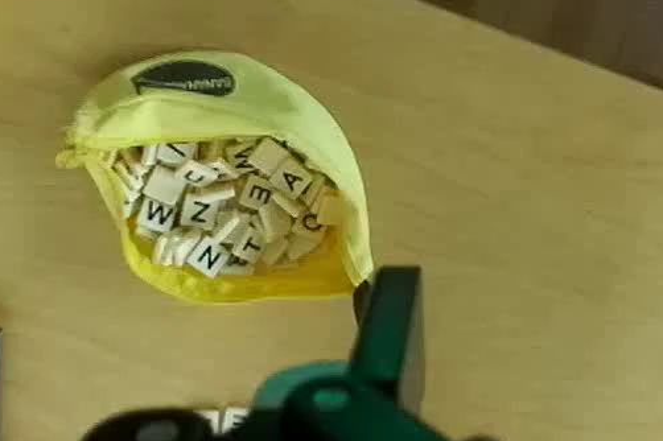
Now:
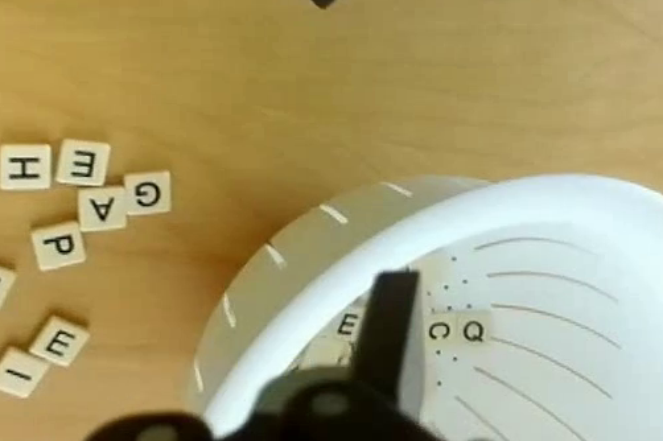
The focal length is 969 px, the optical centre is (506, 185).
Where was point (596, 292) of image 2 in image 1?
out of view
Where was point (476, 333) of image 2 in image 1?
out of view
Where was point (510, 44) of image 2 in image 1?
[557, 335]
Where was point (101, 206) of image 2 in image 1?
out of view
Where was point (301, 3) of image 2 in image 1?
hidden
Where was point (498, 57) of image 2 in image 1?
[547, 345]
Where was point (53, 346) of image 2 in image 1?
out of view
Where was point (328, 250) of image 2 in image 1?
out of view
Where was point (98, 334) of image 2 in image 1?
out of view
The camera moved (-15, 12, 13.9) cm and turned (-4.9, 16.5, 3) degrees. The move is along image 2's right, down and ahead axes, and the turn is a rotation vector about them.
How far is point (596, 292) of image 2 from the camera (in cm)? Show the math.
Match in image 1: out of view, so can't triangulate
Depth by eye: about 47.2 cm
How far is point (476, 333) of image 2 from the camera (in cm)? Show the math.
Match in image 1: out of view, so can't triangulate
Depth by eye: about 51.1 cm
